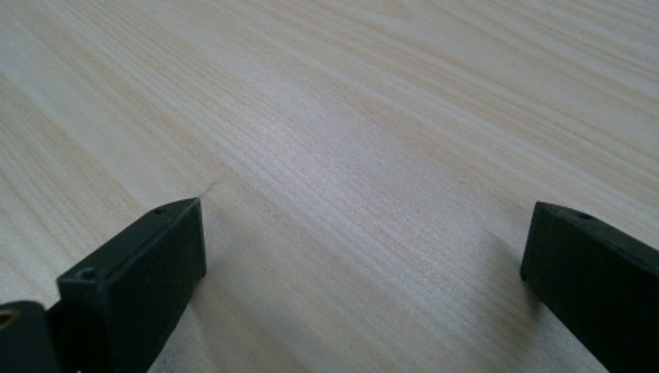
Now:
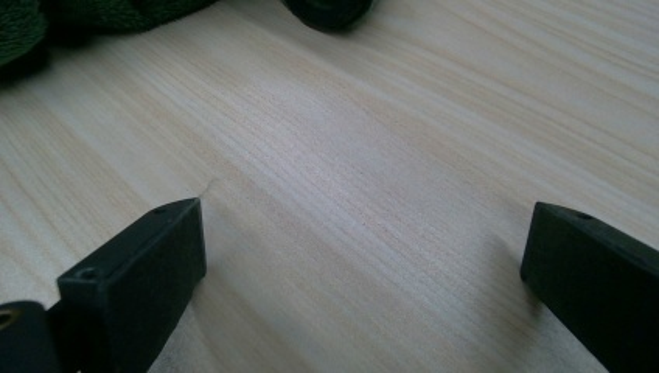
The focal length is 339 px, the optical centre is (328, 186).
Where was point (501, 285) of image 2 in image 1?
[497, 285]
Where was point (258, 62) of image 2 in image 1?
[253, 64]
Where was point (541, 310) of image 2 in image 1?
[538, 309]
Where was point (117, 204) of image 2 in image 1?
[112, 207]
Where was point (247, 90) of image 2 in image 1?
[242, 92]
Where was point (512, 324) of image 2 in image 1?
[508, 323]
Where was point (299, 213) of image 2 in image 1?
[294, 215]
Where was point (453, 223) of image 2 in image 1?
[448, 223]
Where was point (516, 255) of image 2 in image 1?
[514, 255]
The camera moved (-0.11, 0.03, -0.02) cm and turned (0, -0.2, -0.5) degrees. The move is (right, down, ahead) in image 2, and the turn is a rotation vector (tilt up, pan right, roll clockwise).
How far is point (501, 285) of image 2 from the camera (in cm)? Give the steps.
In image 1: (497, 285)
Lens distortion: small
With the camera's turn undone = (497, 285) rotated by (0, 0.2, 0.5) degrees = (498, 287)
Disparity in x = 498 - 501 = -3 px, too small to triangulate
Estimated depth ~ 9.7 cm
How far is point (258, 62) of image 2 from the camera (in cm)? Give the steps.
In image 1: (253, 64)
Lens distortion: small
With the camera's turn undone = (253, 64) rotated by (0, 0.2, 0.5) degrees = (255, 63)
Disparity in x = 255 - 258 = -3 px, too small to triangulate
Estimated depth ~ 13.7 cm
